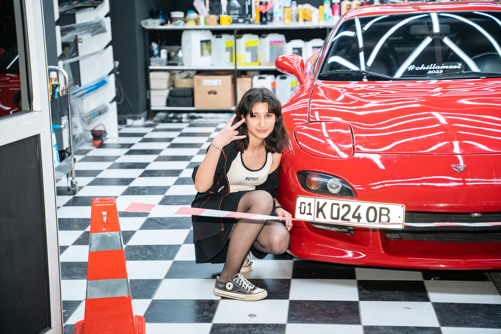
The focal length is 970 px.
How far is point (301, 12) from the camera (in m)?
9.97
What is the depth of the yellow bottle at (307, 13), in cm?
1005.0
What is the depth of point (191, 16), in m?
9.80
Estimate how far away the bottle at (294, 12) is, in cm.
1000.0
